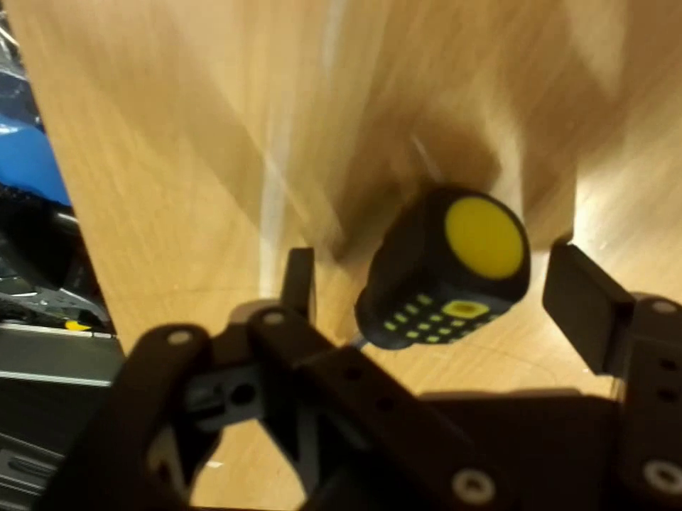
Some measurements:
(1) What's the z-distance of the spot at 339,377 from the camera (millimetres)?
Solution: about 88 mm
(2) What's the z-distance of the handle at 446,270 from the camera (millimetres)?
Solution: about 124 mm
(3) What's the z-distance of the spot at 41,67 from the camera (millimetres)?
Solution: about 127 mm
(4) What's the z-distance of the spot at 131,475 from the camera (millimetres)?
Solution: about 76 mm
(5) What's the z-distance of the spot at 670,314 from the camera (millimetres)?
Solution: about 114 mm
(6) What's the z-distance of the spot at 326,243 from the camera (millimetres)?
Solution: about 169 mm
